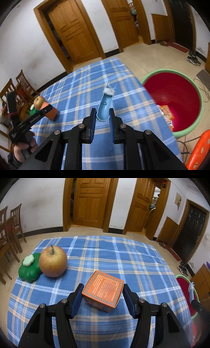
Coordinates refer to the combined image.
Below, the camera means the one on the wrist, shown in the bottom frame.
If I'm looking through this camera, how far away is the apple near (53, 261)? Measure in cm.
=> ~13.3 cm.
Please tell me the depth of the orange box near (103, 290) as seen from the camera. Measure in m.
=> ~0.102 m.
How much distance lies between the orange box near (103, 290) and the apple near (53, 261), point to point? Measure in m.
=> ~0.109 m.
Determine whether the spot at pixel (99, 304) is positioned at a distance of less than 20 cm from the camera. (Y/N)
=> Y.
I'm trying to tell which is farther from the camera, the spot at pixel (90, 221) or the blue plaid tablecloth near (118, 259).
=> The spot at pixel (90, 221).
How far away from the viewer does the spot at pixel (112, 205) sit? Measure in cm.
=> ~126.8 cm.
